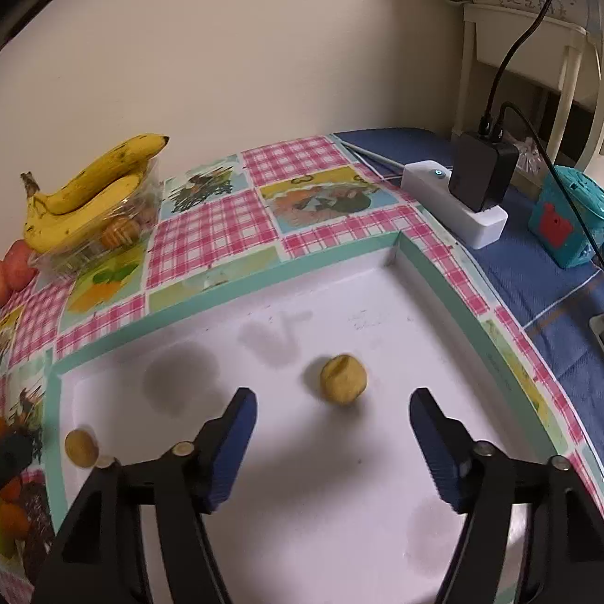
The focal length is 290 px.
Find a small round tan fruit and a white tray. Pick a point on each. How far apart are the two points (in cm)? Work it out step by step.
Small round tan fruit: pixel (344, 380), depth ≈ 13.9 cm
White tray: pixel (333, 510), depth ≈ 12.0 cm
Gap across the image ≈ 6.6 cm
Depth gap = 13.9 - 12.0 = 1.9 cm
Distance = sqrt(gap across the image^2 + depth gap^2) = sqrt(6.6^2 + 1.9^2) = 6.9 cm
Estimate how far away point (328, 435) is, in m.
0.142
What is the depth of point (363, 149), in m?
0.323
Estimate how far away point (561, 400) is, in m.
0.143
